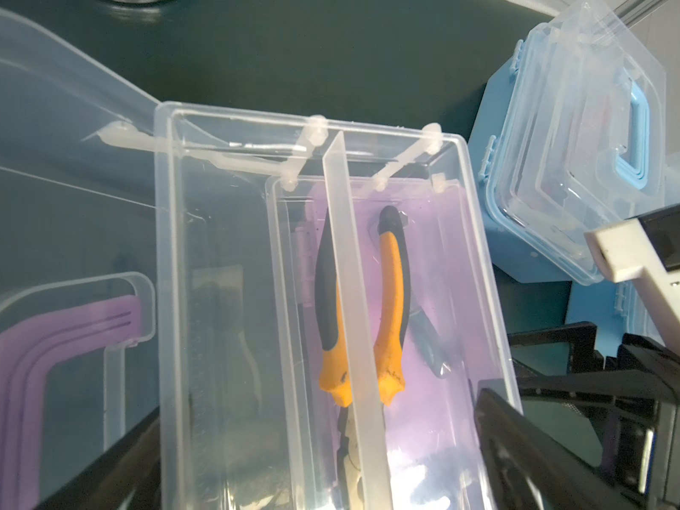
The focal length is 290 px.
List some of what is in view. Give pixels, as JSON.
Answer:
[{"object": "pliers", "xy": [390, 310]}, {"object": "clear tray", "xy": [168, 265]}]

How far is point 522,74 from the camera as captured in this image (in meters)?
0.292

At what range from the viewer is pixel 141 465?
0.071m

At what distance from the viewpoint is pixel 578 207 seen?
0.799ft

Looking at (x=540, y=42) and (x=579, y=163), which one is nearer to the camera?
(x=579, y=163)

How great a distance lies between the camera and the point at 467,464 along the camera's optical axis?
0.325 ft

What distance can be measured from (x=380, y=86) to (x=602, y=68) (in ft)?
0.696

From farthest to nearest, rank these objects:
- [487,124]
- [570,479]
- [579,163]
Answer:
[487,124], [579,163], [570,479]

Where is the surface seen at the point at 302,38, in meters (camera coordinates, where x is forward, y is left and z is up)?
(0.298, 0.040, 0.215)

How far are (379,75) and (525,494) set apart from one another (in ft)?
1.167

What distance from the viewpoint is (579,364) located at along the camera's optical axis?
215 mm

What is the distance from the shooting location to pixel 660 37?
0.482 metres

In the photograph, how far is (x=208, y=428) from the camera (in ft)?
0.267

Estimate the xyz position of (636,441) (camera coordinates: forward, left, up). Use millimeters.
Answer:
(147, -148, -87)

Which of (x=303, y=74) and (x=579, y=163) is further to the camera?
(x=303, y=74)

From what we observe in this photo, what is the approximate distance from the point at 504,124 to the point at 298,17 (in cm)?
23.8

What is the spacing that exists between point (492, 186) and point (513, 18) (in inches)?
15.02

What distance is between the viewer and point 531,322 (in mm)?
344
